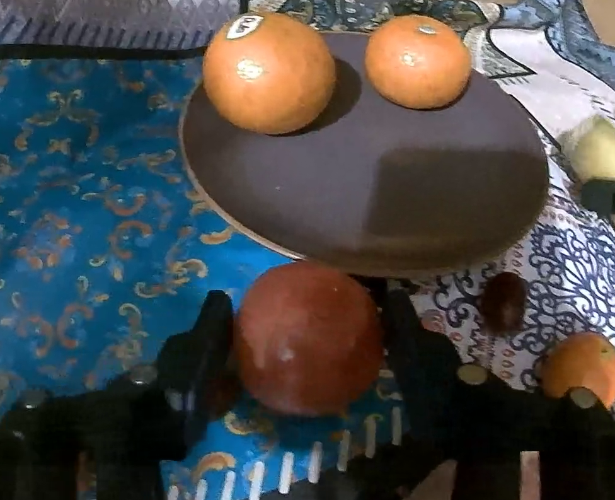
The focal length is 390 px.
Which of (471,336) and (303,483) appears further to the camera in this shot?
(471,336)

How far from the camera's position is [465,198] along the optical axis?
0.18 metres

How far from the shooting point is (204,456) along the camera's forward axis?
115 millimetres

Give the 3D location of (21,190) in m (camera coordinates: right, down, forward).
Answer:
(-0.155, -0.027, 0.166)

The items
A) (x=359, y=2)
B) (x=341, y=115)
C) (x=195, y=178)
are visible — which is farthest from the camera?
(x=359, y=2)

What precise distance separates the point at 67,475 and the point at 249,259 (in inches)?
4.48

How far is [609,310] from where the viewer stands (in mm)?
144

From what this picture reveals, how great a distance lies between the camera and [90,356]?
0.13m

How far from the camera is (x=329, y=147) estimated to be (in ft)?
0.64

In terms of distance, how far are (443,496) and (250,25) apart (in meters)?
0.20

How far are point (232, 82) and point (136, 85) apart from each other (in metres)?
0.09

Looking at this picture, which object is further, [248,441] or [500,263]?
[500,263]

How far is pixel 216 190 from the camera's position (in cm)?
15.7

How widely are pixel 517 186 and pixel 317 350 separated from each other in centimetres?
14.0

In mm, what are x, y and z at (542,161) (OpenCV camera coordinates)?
(127, -44, 177)

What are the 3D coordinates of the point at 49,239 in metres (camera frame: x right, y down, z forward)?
(-0.118, -0.001, 0.150)

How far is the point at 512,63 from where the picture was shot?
0.29m

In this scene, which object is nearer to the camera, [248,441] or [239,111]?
[248,441]

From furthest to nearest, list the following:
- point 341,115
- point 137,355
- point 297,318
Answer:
point 341,115, point 137,355, point 297,318

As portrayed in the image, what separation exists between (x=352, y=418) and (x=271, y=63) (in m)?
0.15

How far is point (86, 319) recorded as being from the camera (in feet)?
0.46

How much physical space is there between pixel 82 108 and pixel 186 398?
0.17 meters

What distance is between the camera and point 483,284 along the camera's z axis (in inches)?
6.23
